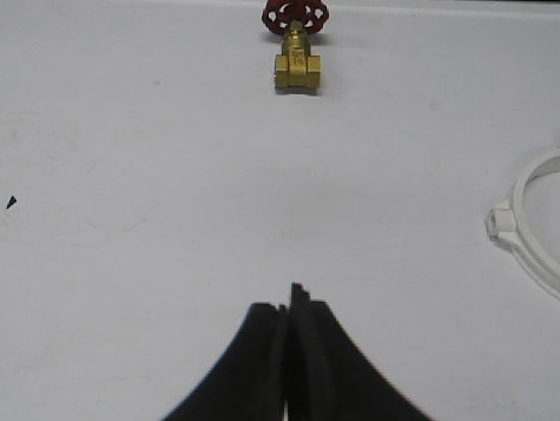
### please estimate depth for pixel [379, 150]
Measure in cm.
41.9

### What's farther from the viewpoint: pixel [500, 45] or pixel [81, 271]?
pixel [500, 45]

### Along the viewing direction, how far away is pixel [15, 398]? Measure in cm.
30.7

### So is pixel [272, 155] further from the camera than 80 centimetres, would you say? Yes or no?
No

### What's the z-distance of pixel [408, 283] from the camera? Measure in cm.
35.8

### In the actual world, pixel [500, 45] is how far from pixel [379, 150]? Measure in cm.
16.8

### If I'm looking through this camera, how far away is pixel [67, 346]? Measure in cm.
32.4

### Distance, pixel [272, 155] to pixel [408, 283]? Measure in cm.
13.1

